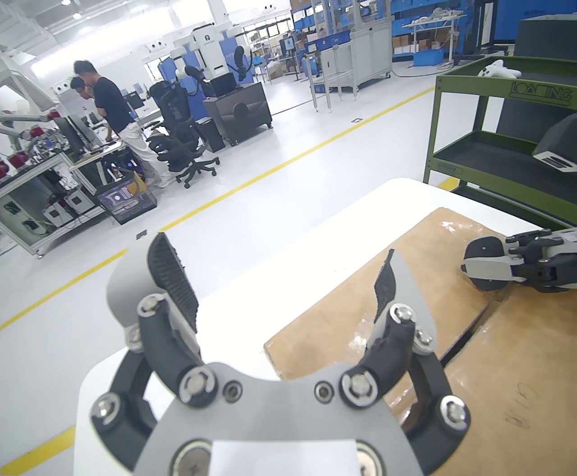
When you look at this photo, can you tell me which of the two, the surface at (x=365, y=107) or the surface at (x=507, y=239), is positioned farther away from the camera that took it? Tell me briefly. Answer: The surface at (x=365, y=107) lies farther out.
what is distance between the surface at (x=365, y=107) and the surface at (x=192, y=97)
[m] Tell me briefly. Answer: ~2.72 meters
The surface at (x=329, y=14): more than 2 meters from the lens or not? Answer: yep
